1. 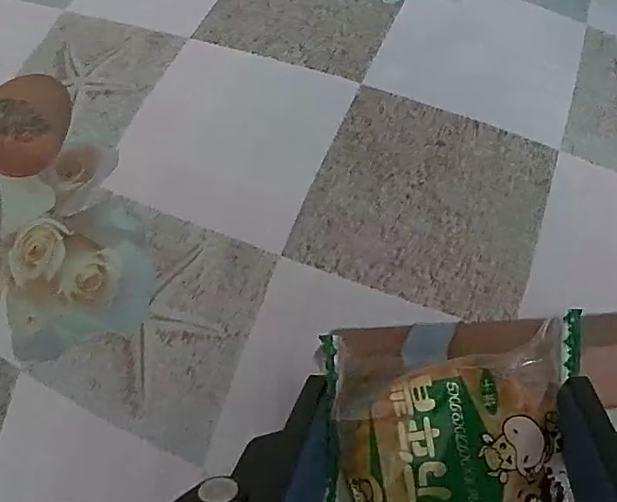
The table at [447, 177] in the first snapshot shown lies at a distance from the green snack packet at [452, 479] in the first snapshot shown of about 0.089 m.
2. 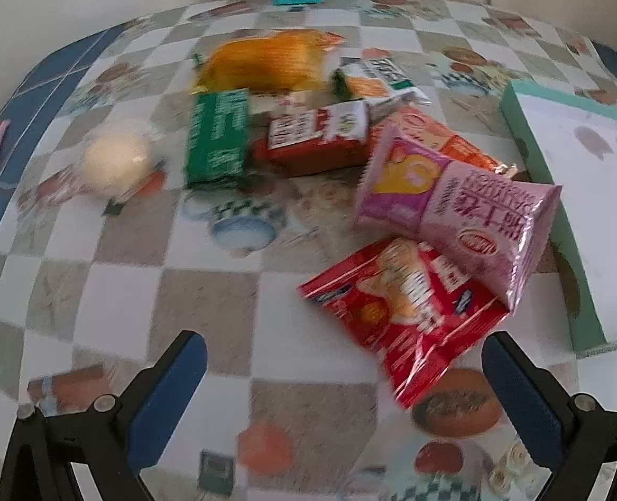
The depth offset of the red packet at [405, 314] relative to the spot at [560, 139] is -0.088 m.
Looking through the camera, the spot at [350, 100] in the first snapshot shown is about 0.166 m away.
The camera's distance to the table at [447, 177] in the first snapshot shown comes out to 0.153 m.
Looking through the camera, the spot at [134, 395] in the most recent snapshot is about 0.070 m away.
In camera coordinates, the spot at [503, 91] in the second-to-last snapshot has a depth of 0.162 m.
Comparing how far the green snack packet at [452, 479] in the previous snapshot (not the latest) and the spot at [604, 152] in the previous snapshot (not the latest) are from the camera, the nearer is the green snack packet at [452, 479] in the previous snapshot (not the latest).
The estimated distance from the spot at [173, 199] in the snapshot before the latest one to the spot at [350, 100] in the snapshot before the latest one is 0.063 m.
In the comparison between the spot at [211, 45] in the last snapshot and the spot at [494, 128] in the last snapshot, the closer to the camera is the spot at [494, 128] in the last snapshot.
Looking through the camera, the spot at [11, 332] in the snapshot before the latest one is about 0.153 m away.
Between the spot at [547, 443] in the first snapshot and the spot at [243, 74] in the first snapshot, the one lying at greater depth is the spot at [243, 74] in the first snapshot.
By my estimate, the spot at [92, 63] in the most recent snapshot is 0.358 m from the camera.
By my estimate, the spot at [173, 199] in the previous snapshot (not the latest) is 0.160 m from the camera.
